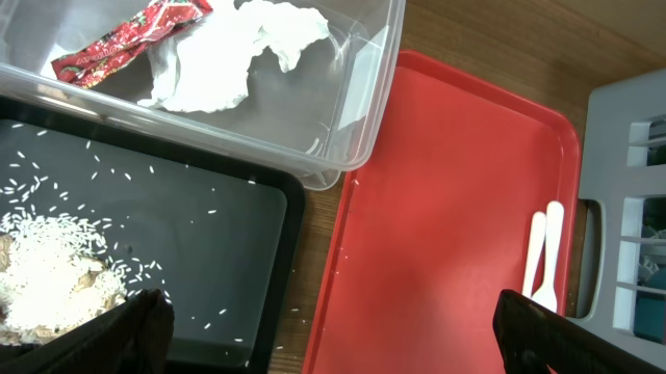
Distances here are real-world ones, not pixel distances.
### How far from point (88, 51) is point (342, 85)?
roughly 221 millimetres

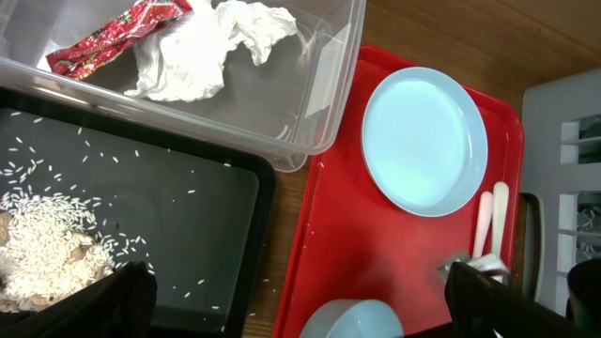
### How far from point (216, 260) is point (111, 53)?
roughly 213 millimetres

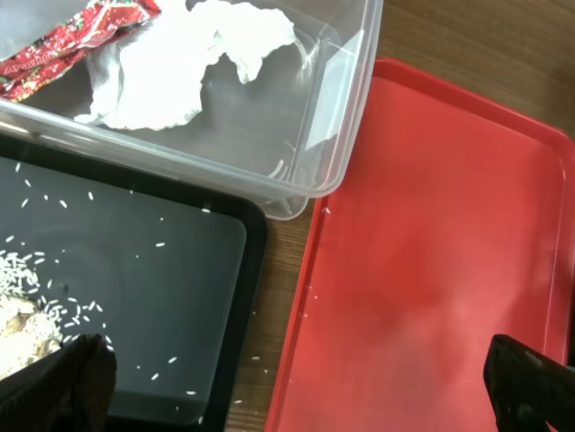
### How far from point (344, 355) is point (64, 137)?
roughly 272 millimetres

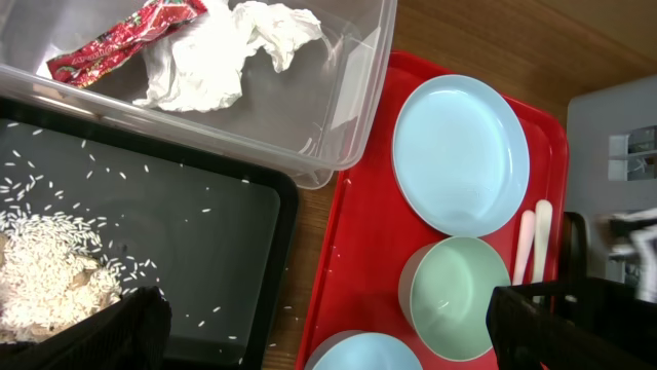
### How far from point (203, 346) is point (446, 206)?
roughly 285 millimetres

